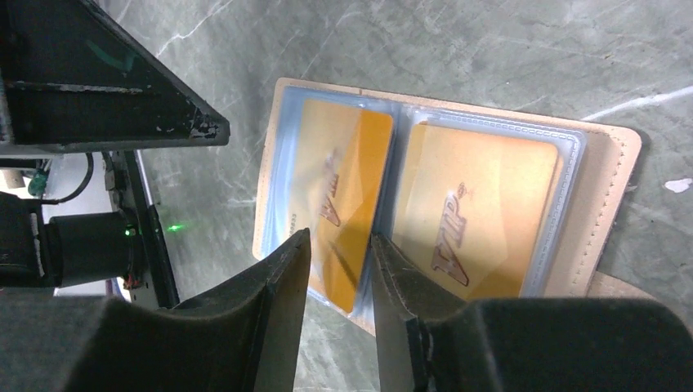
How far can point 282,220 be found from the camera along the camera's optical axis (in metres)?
0.187

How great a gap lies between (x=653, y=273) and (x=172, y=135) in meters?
0.184

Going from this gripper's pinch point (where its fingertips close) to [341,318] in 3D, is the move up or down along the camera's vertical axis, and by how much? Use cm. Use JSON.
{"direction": "down", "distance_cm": 4.3}

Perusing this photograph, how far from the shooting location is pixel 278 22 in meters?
0.196

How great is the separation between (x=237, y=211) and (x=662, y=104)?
0.701 feet

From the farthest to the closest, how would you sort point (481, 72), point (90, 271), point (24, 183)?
point (24, 183)
point (90, 271)
point (481, 72)

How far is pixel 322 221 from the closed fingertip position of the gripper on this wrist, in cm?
1.8

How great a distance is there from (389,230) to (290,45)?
0.381ft

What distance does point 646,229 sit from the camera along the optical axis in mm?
95

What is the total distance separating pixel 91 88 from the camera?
0.465ft

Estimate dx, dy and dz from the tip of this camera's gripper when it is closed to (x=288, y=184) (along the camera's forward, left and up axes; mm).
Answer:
(32, 27, 24)

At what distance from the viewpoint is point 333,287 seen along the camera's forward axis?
0.161m

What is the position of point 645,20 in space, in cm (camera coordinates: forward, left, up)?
(9.3, -7.8, 4.6)

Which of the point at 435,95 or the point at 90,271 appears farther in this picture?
the point at 90,271

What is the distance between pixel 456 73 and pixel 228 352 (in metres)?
0.116

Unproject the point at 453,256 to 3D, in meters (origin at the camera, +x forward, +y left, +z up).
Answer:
(0.122, -0.035, -0.021)

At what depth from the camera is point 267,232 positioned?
0.656ft

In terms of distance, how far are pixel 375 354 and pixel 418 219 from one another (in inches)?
2.80

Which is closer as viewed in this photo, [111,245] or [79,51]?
[79,51]

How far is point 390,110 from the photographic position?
14.8 cm

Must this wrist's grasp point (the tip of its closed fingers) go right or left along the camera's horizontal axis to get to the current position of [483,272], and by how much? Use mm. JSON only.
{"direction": "right", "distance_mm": 48}

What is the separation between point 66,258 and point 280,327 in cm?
28.9

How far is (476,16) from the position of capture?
12.3 centimetres

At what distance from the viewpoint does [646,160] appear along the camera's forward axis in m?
0.095

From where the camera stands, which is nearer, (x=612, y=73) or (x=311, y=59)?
(x=612, y=73)

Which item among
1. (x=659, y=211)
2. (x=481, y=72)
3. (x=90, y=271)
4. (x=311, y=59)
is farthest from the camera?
(x=90, y=271)

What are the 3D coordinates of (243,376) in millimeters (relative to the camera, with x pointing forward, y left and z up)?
(64, 20, -33)
